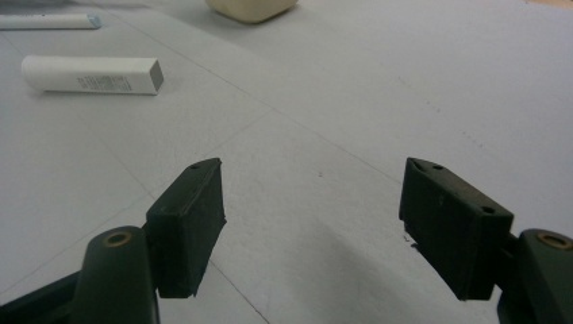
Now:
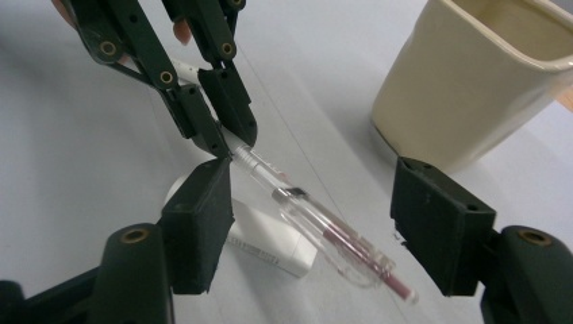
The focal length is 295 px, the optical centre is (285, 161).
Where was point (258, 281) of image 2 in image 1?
[121, 106]
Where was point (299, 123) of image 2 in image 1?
[149, 26]
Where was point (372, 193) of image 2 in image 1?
[214, 43]
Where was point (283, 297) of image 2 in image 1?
[143, 108]
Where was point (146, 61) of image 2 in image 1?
out of view
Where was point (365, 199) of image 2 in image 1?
[209, 47]
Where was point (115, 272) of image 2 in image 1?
on the gripper
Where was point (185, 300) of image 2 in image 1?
[60, 131]
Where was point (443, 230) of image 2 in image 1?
on the gripper
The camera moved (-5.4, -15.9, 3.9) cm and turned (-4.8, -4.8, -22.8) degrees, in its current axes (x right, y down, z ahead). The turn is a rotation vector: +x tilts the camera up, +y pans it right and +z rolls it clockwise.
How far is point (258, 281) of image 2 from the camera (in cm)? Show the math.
Match in image 1: (121, 106)
Lens distortion: small
With the camera's turn undone = (121, 106) rotated by (4.8, 4.8, 22.8) degrees = (185, 29)
Shift in y = 29 - 281 = -252 px
Pixels from centre = 29 - 161 = -132 px
Depth = (focal length * move down - pixels from centre * move ahead) / shift = (295 * (-15.9) - (-132) * 3.9) / (-252) = (-4690.5 - (-514.8)) / (-252) = -4175.7 / (-252) = 16.6 cm
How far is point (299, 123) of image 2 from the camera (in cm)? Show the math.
Match in image 1: (149, 26)
Lens distortion: small
With the camera's turn undone = (149, 26) rotated by (4.8, 4.8, 22.8) degrees = (240, -40)
Shift in y = -40 - 123 = -163 px
Pixels from centre = -40 - 161 = -201 px
Depth = (focal length * move down - pixels from centre * move ahead) / shift = (295 * (-15.9) - (-201) * 3.9) / (-163) = (-4690.5 - (-783.9)) / (-163) = -3906.6 / (-163) = 24.0 cm
